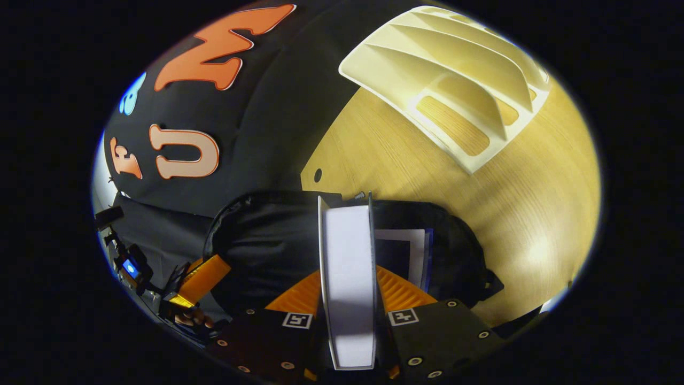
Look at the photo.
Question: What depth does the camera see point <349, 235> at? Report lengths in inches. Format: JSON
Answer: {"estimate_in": 4.7}

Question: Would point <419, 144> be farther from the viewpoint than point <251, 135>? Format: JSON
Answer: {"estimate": false}

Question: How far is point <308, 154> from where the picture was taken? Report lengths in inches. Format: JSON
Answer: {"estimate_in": 26.9}

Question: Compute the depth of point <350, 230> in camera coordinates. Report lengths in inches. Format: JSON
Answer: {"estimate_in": 4.8}

